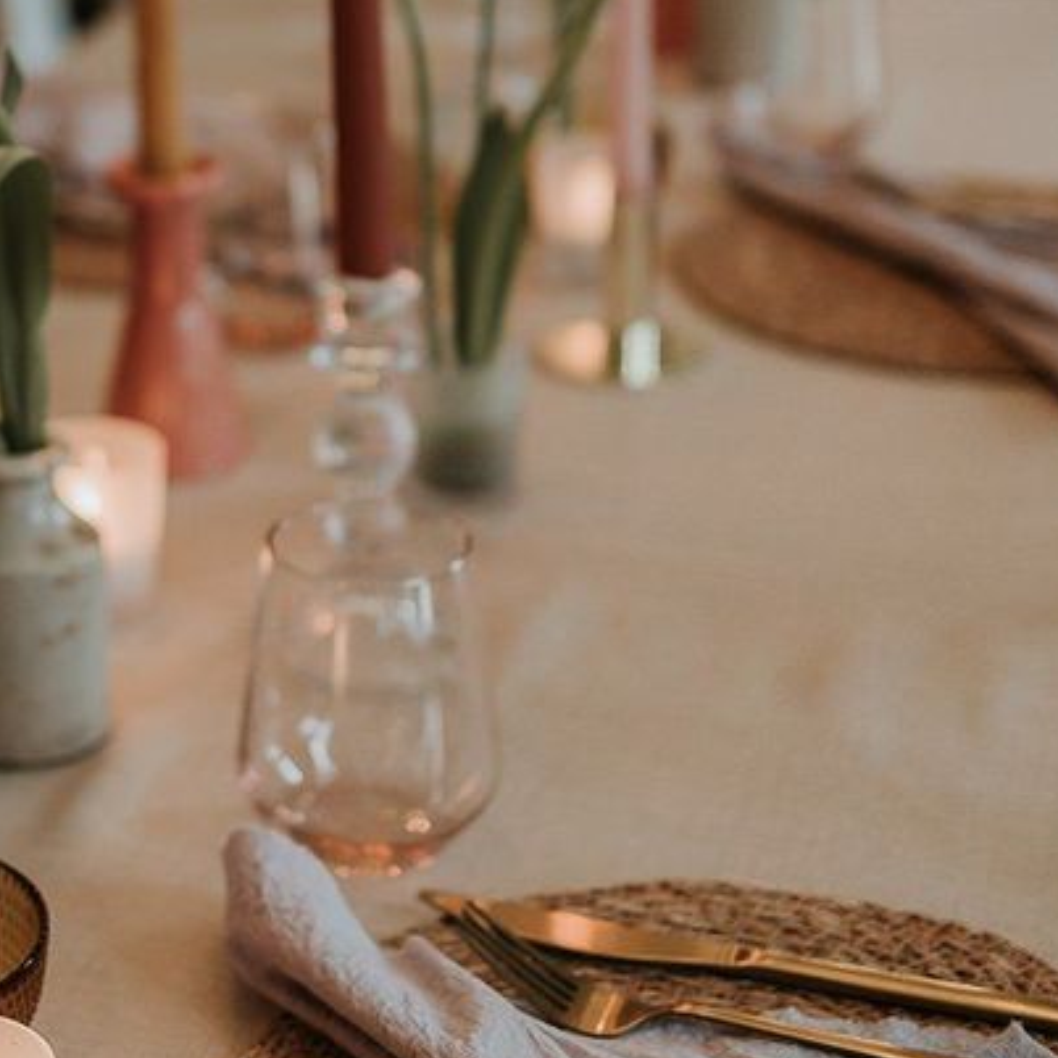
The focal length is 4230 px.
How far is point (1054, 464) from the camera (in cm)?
147.8
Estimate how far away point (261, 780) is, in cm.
123.5
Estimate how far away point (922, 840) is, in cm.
121.8
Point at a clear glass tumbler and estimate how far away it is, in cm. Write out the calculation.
Location: (367, 688)
Endpoints: (359, 506), (372, 872)
Apparent size = sqrt((372 - 359)**2 + (872 - 506)**2) = 366 px
Real size ~ 10.6 cm
Distance = focal length * real size / apparent size = 4230 * 10.6 / 366 = 122.5 cm
